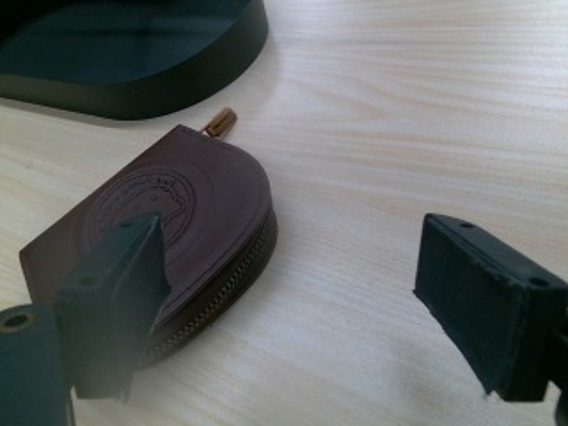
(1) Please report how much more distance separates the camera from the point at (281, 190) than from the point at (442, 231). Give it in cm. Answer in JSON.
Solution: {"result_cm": 10.0}
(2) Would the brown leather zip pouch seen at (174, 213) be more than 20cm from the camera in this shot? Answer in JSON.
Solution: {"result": false}
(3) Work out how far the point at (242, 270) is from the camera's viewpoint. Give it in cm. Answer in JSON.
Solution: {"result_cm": 15.5}
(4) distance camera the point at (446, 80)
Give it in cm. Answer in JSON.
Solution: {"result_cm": 20.9}
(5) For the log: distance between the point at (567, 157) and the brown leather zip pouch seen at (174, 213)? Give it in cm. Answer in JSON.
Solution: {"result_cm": 16.6}
